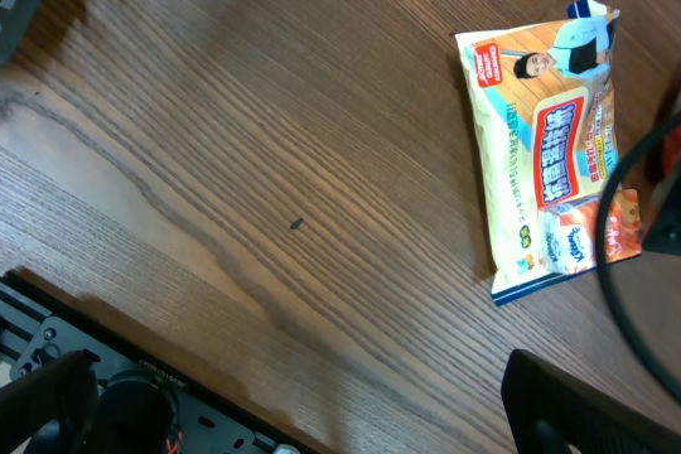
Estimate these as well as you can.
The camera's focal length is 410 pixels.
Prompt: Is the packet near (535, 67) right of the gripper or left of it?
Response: right

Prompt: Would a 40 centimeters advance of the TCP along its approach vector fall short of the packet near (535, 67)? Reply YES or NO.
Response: NO

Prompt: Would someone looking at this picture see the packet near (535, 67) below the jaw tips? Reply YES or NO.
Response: NO

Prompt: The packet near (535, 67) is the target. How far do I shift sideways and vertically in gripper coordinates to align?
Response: 16.7 centimeters to the right; 4.8 centimeters up

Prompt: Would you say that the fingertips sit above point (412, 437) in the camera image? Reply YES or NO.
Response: YES

